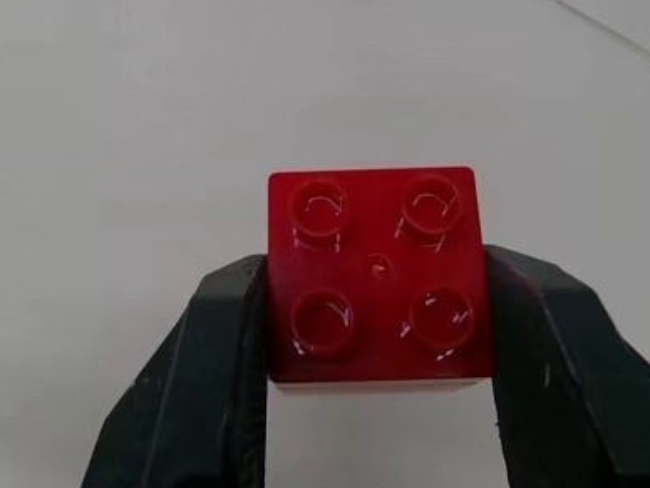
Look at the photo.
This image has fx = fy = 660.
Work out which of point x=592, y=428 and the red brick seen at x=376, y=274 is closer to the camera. Point x=592, y=428
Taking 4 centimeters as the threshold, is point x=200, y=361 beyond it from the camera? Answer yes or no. Yes
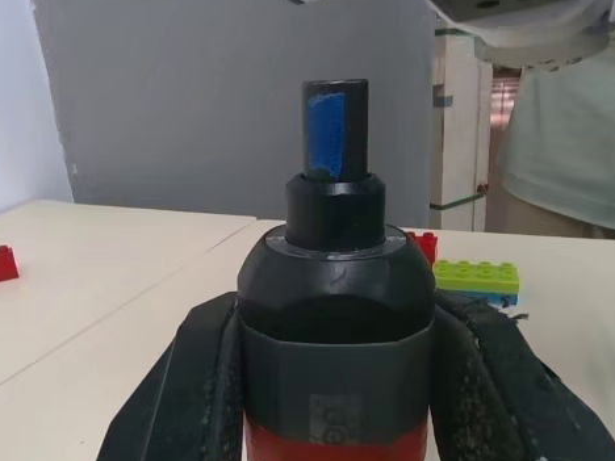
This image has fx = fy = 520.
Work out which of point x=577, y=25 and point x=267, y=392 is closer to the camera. Point x=267, y=392
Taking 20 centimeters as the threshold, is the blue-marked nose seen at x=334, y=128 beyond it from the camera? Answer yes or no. No
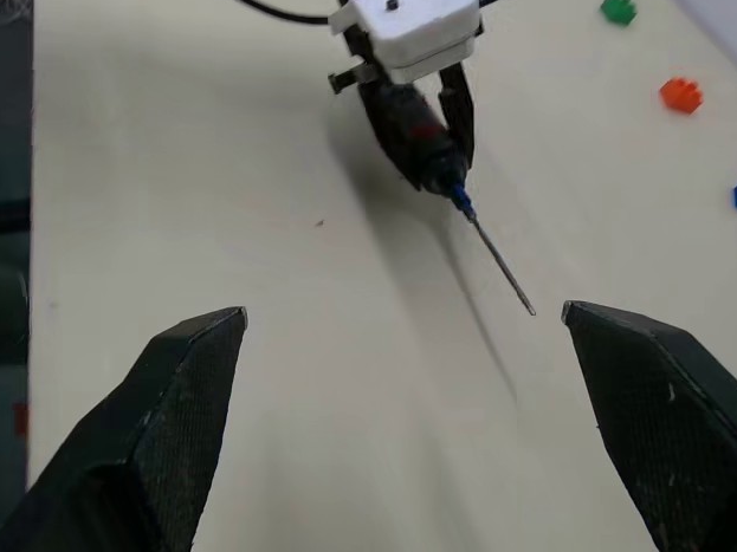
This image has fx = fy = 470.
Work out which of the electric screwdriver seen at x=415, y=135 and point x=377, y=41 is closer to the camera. Point x=377, y=41
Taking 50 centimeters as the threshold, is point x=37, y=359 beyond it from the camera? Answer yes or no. No
